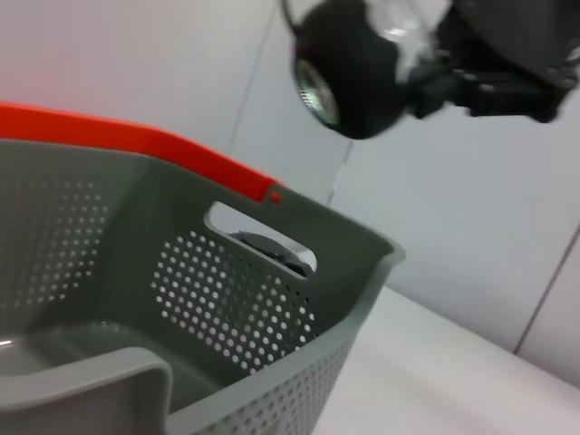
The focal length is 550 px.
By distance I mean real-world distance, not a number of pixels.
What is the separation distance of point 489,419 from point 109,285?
437 millimetres

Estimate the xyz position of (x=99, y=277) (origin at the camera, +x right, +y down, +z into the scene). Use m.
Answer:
(-0.165, 0.051, 0.494)

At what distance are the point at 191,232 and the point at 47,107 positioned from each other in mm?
153

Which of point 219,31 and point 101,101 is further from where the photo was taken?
point 219,31

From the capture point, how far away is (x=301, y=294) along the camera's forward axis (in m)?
0.449

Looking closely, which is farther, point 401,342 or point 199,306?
point 401,342

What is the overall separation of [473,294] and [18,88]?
724 mm

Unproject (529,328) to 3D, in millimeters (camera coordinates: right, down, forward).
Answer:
(375, 165, 853)

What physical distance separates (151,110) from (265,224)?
16.5 centimetres

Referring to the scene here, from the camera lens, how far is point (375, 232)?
16.36 inches

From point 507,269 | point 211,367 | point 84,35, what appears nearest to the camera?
point 84,35

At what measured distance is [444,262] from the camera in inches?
35.54

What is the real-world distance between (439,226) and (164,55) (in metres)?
0.557

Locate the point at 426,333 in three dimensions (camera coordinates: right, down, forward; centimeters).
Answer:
(20.5, 16.3, 80.1)

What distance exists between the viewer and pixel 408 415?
1.855 ft

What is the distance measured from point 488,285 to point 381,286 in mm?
596

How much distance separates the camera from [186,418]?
0.192 m

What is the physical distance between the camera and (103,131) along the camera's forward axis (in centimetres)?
43.9

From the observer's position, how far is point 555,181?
0.813 m

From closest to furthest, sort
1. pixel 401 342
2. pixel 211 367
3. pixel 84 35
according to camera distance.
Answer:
pixel 84 35 < pixel 211 367 < pixel 401 342

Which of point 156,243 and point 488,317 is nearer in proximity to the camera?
point 156,243

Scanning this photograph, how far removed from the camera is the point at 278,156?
2.501ft

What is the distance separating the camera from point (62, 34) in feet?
1.359
